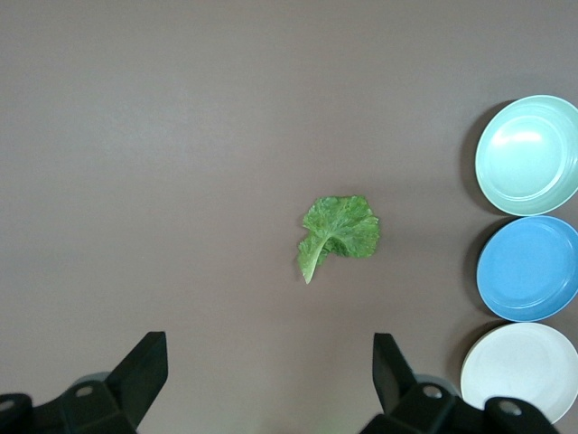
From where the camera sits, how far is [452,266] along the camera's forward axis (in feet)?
2.090

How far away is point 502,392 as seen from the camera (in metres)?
0.675

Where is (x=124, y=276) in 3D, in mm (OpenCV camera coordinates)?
(-297, 98, 618)

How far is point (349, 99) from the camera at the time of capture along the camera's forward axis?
22.74 inches

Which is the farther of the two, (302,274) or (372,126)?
(302,274)

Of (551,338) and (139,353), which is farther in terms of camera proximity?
(551,338)

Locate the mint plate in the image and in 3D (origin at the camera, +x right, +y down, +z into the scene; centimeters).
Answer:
[527, 153], at (40.6, -11.6, 59.7)

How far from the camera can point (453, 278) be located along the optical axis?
2.105 feet

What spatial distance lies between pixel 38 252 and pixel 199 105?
38.1 centimetres

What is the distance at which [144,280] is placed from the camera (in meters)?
0.621

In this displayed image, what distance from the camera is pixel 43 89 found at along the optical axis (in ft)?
1.827

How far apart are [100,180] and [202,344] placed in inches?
13.41

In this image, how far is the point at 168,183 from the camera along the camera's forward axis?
0.591m

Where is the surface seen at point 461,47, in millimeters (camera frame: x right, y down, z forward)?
(277, -284, 569)

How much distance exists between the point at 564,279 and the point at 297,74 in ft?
1.981

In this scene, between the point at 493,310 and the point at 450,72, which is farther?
the point at 493,310

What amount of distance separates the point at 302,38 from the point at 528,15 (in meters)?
0.369

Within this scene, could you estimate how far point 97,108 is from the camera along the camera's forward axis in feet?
1.853
